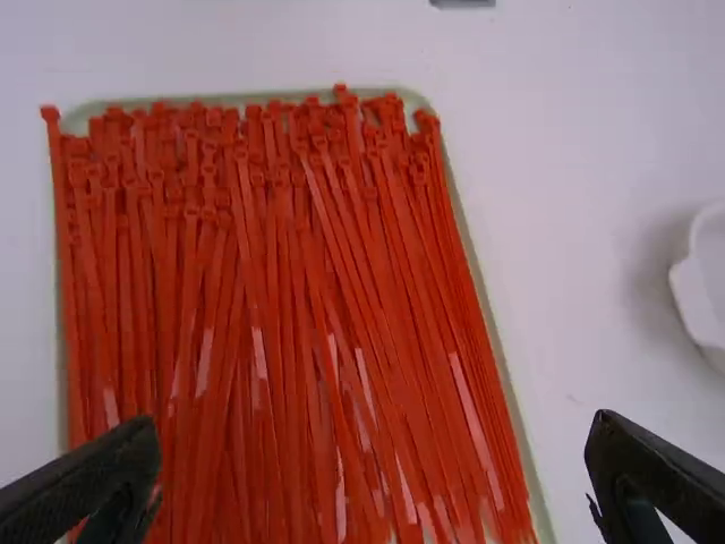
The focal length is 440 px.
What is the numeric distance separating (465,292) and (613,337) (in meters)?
0.121

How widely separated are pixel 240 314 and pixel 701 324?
11.83 inches

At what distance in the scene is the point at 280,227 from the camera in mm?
284

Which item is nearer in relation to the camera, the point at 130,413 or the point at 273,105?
the point at 130,413

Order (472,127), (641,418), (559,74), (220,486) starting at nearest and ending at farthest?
(220,486) < (641,418) < (472,127) < (559,74)

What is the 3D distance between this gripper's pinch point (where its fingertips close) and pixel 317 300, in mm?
183

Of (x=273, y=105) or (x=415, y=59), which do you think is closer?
(x=273, y=105)

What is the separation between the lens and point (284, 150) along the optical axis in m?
0.308

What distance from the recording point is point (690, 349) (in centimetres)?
33.2

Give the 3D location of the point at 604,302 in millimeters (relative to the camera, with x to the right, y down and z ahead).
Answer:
(174, 19, 331)

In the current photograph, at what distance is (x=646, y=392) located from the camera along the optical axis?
315mm

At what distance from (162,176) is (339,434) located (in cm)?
19.6

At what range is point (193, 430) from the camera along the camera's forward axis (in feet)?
0.801

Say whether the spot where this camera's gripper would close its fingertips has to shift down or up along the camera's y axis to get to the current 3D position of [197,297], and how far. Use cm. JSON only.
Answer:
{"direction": "up", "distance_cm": 2.2}

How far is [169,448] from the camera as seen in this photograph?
0.240 m

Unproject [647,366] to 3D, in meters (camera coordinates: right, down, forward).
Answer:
(0.202, 0.066, 0.321)

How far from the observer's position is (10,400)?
9.31 inches

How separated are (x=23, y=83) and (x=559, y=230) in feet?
1.291

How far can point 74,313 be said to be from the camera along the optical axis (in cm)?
24.9

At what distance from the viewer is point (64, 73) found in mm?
302

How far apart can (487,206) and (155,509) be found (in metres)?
0.287

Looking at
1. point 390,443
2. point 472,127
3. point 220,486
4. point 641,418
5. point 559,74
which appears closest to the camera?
point 220,486

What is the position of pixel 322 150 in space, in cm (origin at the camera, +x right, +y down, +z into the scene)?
(-3.5, -8.7, 30.5)

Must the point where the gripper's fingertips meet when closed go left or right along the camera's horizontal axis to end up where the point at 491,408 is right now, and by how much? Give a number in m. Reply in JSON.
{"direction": "right", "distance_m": 0.076}

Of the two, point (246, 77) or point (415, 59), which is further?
point (415, 59)

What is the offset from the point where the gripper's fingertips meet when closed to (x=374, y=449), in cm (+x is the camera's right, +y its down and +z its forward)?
(0.1, 6.8, 16.5)

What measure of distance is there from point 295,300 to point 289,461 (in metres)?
0.093
